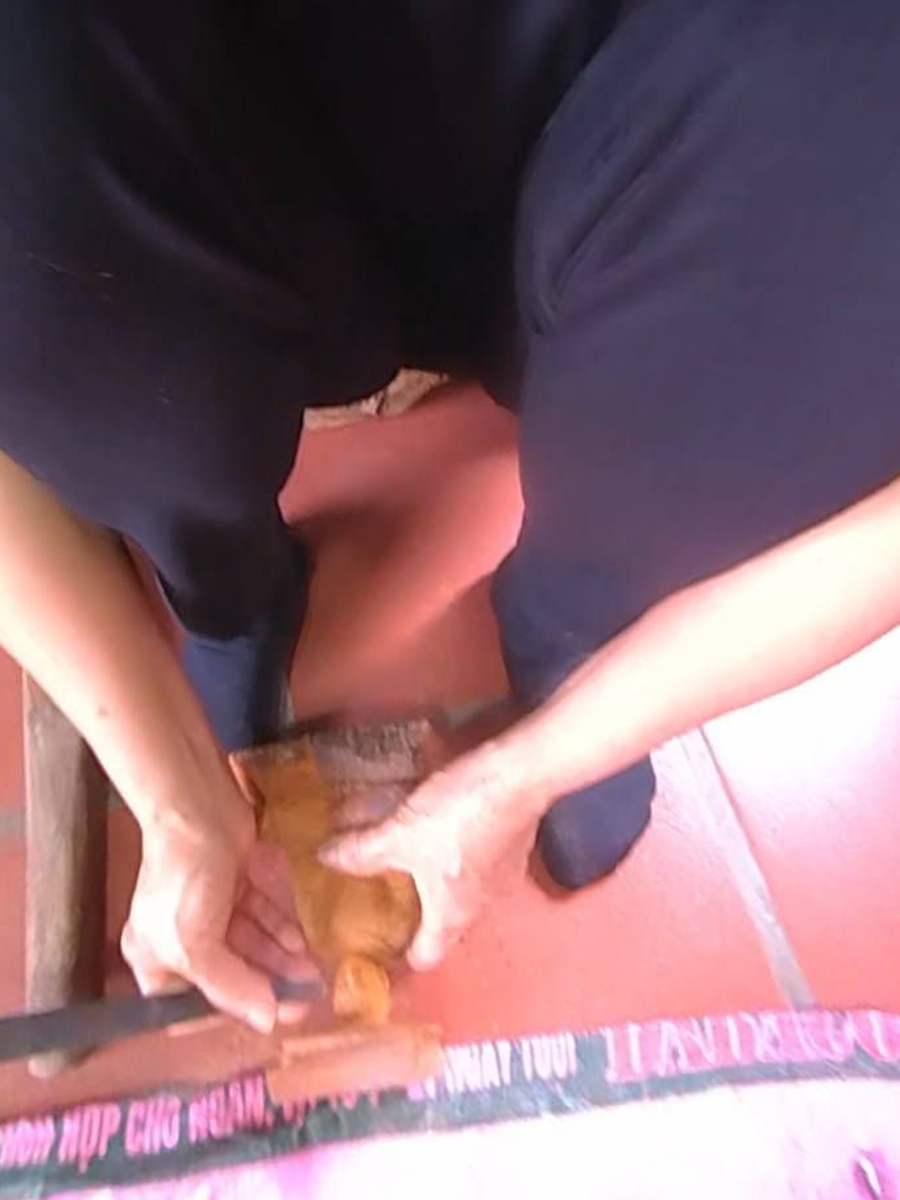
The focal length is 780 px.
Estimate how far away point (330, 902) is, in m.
0.387
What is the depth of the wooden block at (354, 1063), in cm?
37.2
